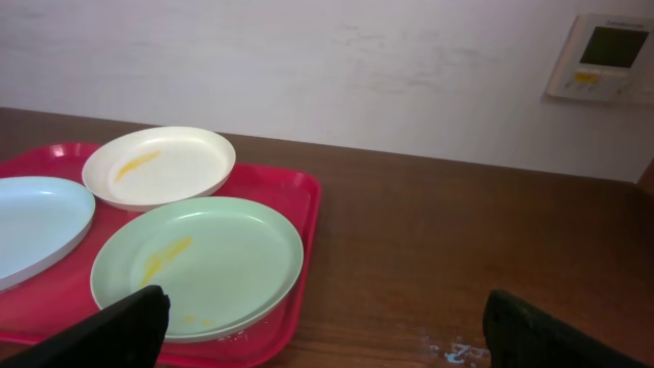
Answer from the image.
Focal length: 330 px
Query: Report the depth value at point column 403, row 333. (in m) A rough figure will do.
Result: 0.29m
Query: Who's farther from the camera here, point column 246, row 312 or point column 504, row 316?
Result: point column 246, row 312
Query: Point column 567, row 28 and point column 59, row 104: which of them is farther from the lens?
Result: point column 59, row 104
Query: Estimate, in the real 3D scene, the distance from point column 246, row 312 to point column 180, row 167. (in m) A rough figure will do.
Result: 0.27m
Query: For this image, determine the depth of point column 180, row 167. (in m) A rough figure will do.
Result: 0.47m
Query: Straight-line distance, point column 504, row 316 to point column 59, row 104? (in m) A rough figure will do.
Result: 0.79m
